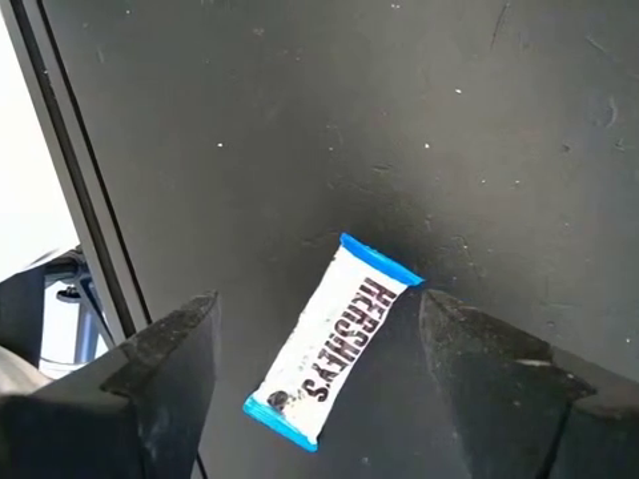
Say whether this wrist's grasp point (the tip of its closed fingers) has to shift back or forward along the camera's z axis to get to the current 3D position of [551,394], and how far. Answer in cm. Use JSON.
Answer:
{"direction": "back", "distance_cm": 4.4}

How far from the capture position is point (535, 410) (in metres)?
0.069

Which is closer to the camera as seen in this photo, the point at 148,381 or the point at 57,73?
the point at 148,381

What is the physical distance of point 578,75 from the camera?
15.9cm

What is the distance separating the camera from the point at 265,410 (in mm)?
164

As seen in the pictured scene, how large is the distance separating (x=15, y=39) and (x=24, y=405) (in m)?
0.227

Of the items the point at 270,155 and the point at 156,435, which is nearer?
the point at 156,435

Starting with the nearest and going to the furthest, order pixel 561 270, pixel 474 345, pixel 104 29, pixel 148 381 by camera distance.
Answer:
pixel 148 381 → pixel 474 345 → pixel 561 270 → pixel 104 29

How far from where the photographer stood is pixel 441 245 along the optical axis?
0.168 metres

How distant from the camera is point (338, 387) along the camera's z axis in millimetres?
159

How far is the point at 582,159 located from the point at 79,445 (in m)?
0.174

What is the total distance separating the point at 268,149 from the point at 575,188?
0.115m

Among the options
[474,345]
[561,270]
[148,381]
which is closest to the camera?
[148,381]

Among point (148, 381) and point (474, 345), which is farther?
point (474, 345)

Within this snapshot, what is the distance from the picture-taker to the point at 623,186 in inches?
6.25

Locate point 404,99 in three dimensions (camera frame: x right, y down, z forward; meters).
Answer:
(0.032, -0.054, 0.168)

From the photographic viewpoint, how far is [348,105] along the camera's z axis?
0.561 feet

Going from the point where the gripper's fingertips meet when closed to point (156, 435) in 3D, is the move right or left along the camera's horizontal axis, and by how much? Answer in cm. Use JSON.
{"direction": "left", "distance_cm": 2.5}

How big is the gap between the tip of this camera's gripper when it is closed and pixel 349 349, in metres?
0.054

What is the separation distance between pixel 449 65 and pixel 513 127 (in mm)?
33

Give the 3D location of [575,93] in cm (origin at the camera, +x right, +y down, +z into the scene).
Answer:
(9.1, -5.2, 16.0)

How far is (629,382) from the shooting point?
0.220 feet

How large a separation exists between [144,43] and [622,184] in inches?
7.68

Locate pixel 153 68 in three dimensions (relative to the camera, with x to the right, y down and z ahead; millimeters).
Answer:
(-72, -74, 182)

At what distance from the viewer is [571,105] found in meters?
0.160

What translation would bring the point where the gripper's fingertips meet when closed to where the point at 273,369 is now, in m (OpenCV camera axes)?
(-0.019, 0.031, 0.053)

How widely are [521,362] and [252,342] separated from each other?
0.126 metres
